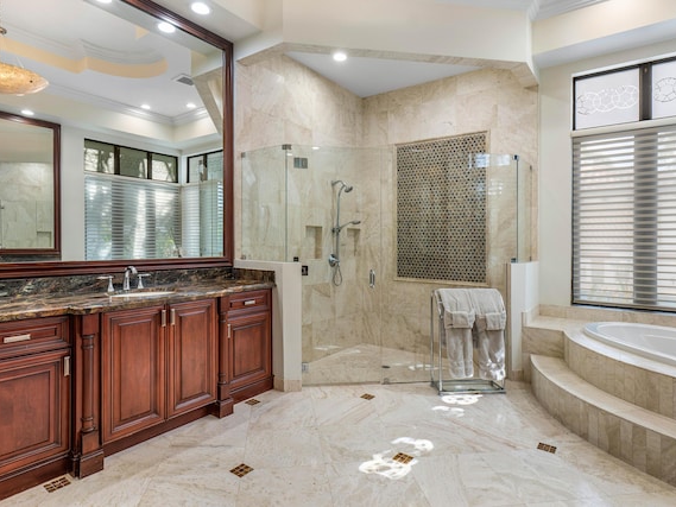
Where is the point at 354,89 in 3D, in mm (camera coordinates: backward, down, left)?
(-4468, -1869, -189)

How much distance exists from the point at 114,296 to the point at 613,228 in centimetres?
398

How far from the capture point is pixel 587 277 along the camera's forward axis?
3.63m

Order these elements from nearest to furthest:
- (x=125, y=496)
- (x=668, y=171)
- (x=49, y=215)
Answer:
(x=125, y=496) → (x=49, y=215) → (x=668, y=171)

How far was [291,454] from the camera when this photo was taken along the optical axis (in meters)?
2.19

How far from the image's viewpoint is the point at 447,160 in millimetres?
3995

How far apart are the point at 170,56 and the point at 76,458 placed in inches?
105

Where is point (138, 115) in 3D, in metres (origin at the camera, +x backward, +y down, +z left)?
(-2.77, -0.97, 1.41)

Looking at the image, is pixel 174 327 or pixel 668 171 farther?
pixel 668 171

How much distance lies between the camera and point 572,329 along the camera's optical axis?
322cm

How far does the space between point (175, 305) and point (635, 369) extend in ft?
9.03

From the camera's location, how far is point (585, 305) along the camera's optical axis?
3.62 metres

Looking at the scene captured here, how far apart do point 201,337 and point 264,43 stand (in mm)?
2306

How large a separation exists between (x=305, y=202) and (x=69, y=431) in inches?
89.0

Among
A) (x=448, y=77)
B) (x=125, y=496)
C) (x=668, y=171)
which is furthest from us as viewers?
(x=448, y=77)

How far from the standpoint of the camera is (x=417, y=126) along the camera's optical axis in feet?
14.2

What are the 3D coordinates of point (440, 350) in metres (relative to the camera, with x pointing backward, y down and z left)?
(-3.15, 0.78, -0.82)

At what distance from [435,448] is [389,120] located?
3.52 meters

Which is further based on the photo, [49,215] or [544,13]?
[544,13]

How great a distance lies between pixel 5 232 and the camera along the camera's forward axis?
220cm

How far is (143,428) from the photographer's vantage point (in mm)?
2247

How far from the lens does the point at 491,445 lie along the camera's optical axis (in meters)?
2.28

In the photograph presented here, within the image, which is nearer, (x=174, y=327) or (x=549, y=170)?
(x=174, y=327)
